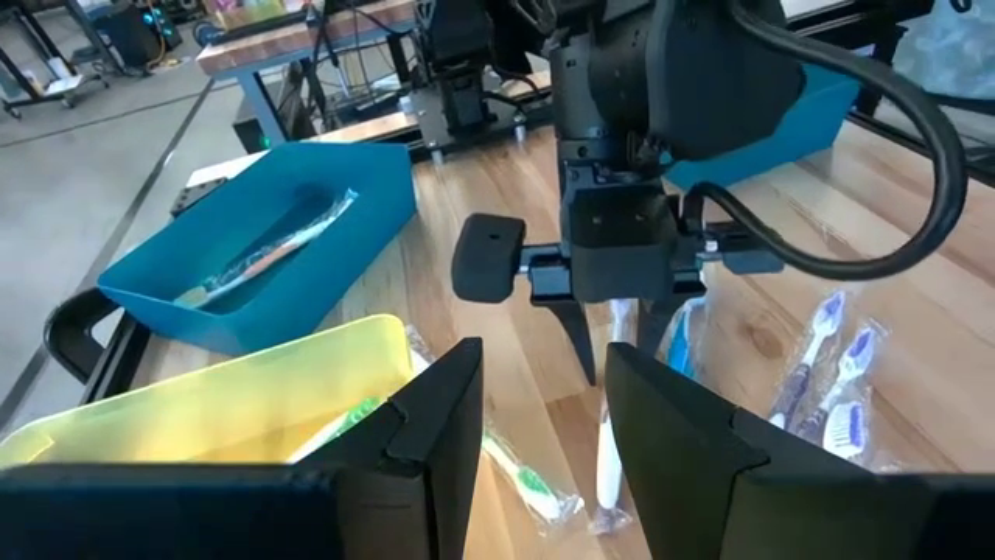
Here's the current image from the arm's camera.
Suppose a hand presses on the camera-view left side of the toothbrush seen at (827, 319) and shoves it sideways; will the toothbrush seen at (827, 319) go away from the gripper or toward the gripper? Away from the gripper.
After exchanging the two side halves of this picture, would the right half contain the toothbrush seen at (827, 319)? No.
